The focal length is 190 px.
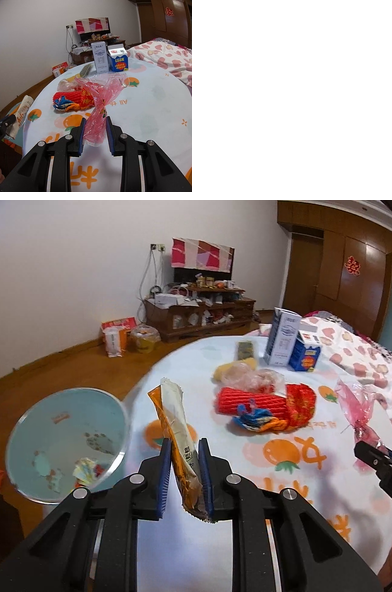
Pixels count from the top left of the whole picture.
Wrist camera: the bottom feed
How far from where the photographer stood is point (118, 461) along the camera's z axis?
0.201 meters

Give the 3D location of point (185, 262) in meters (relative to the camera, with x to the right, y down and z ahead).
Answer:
(-0.090, -1.481, 1.679)

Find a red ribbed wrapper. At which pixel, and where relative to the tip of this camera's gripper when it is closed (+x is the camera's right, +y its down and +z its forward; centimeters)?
[247, 402], offset (8.2, -2.7, 12.7)

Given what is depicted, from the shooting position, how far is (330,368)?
16.80 inches

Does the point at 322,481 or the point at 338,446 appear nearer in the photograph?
the point at 322,481

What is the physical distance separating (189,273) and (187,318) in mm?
595

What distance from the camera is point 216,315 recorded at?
2.110 meters

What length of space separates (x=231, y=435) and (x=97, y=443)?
30.9 cm

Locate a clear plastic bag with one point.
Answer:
(260, 378)

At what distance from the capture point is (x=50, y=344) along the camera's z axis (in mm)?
1413

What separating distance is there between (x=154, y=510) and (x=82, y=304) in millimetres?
1995

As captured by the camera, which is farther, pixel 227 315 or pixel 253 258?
pixel 253 258

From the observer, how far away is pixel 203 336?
6.658 feet

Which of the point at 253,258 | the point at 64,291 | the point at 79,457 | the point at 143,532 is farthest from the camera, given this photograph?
the point at 253,258

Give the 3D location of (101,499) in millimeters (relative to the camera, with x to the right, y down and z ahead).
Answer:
(-40, 45, 64)

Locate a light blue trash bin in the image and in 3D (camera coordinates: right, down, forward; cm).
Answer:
(42, 417), at (-29.1, 4.1, 26.4)

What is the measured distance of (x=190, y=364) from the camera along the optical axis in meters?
0.364

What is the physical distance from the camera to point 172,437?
0.374 feet

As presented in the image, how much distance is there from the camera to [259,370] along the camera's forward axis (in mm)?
299

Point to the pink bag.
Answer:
(354, 402)

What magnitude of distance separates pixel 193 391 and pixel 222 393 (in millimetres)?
52
